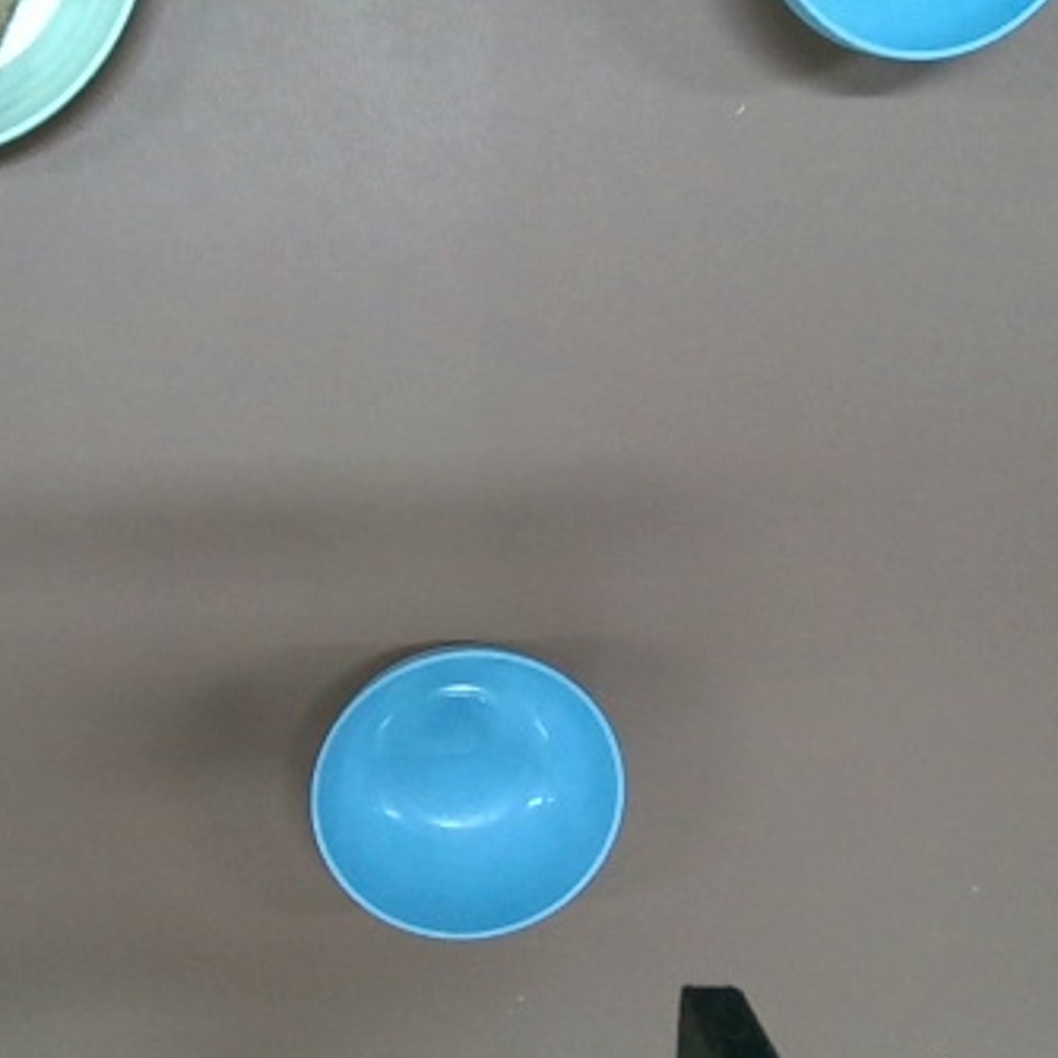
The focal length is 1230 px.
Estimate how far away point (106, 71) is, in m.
0.494
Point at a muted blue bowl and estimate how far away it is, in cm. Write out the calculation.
Location: (470, 793)
Endpoints: (312, 793), (625, 793)
Apparent span = 625 - 312 = 313 px
True span ~ 13.7 cm
Distance from the camera = focal length * true span / apparent span = 1230 * 13.7 / 313 = 53.8 cm
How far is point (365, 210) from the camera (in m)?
0.514
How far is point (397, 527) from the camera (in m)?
0.547
